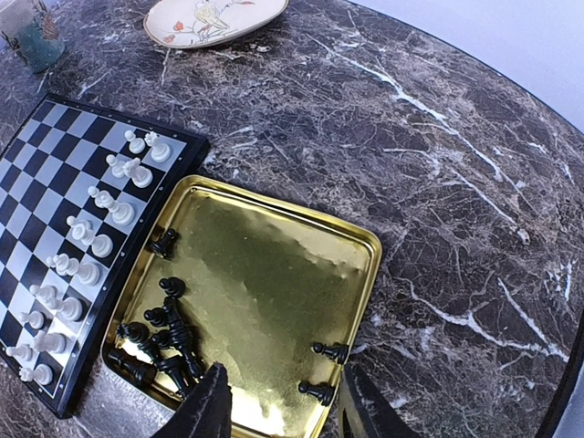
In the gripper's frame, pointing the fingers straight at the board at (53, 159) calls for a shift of 251 millimeters left and 29 millimeters up.
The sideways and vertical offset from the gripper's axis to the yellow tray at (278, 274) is 5 millimeters left and 50 millimeters down.
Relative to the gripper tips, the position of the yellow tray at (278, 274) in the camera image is higher.
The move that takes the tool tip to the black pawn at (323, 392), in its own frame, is 26 millimeters right, 97 millimeters down and 56 millimeters forward.
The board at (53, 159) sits 329 millimeters from the gripper's fingertips.
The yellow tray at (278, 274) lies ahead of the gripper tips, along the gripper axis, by 130 millimeters.
